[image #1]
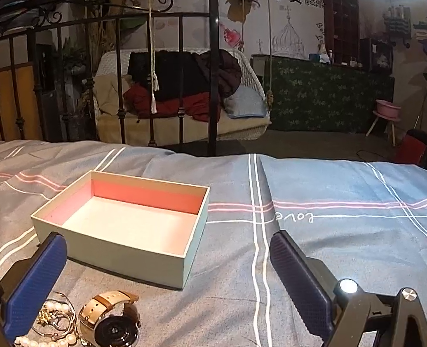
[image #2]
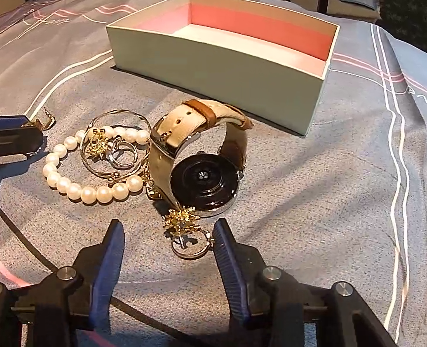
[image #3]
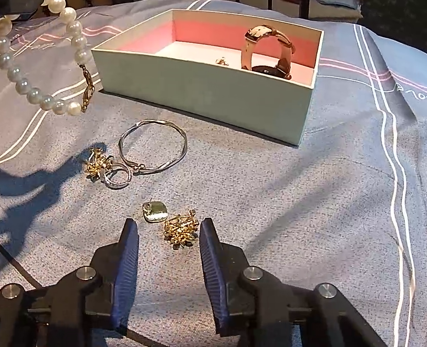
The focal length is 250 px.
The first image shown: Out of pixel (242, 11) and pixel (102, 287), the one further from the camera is pixel (242, 11).
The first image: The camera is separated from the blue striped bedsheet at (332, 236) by 31.0 centimetres.
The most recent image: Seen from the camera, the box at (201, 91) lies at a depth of 18.3 centimetres.
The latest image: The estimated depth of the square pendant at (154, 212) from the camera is 13.8 centimetres.
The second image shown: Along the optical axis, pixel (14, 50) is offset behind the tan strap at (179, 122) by 18.6 centimetres.
